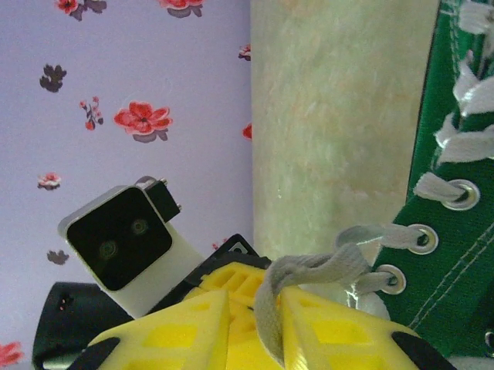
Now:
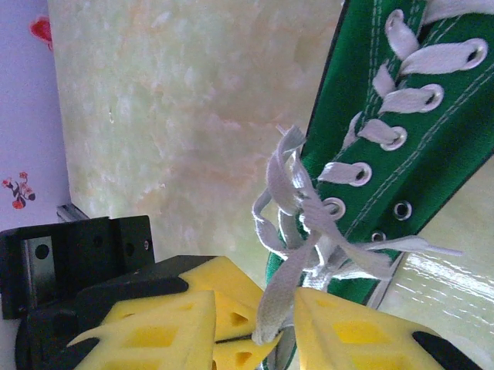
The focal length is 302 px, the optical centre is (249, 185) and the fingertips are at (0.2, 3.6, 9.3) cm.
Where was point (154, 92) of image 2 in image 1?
[306, 170]
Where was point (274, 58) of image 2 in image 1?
[393, 124]
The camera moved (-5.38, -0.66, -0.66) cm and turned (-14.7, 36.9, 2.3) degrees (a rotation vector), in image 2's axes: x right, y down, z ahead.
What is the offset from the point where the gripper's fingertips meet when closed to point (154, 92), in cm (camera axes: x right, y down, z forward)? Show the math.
Match in image 1: (306, 170)
Lens distortion: small
With the camera's turn undone = (306, 170) rotated by (14.7, -36.9, -2.3) degrees = (94, 83)
Shift in x = 94 − 154 = -60 px
Pixels from centre = 94 − 249 = -155 px
Depth = (focal length × move right − pixels from centre × move ahead) / shift = (302 × (-5.38) − (-155) × (-0.66)) / (-60) = (-1624.76 − 102.3) / (-60) = -1727.06 / (-60) = 28.8 cm
Right of the camera = (x − centre x) × depth / focal length = (154 − 249) × 28.8 / 302 = -9.1 cm
Down from the camera = (y − centre y) × depth / focal length = (92 − 185) × 28.8 / 302 = -8.9 cm
From the fingertips = (right, down, depth) − fingertips = (-9.1, -8.9, 28.8) − (0.2, 3.6, 9.3) = (-9.3, -12.5, 19.5) cm
Between the fingers? no
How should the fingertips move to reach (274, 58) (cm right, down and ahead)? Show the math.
Match in image 1: (393, 124)
Lens distortion: small
With the camera's turn undone = (393, 124) rotated by (14.7, -36.9, -2.3) degrees = (186, 42)
Shift in x = 186 − 274 = -88 px
Pixels from centre = 186 − 249 = -63 px
Depth = (focal length × move right − pixels from centre × move ahead) / shift = (302 × (-5.38) − (-63) × (-0.66)) / (-88) = (-1624.76 − 41.58) / (-88) = -1666.34 / (-88) = 18.9 cm
Right of the camera = (x − centre x) × depth / focal length = (274 − 249) × 18.9 / 302 = 1.6 cm
Down from the camera = (y − centre y) × depth / focal length = (58 − 185) × 18.9 / 302 = -7.9 cm
From the fingertips = (right, down, depth) − fingertips = (1.6, -7.9, 18.9) − (0.2, 3.6, 9.3) = (1.4, -11.5, 9.6) cm
Between the fingers? no
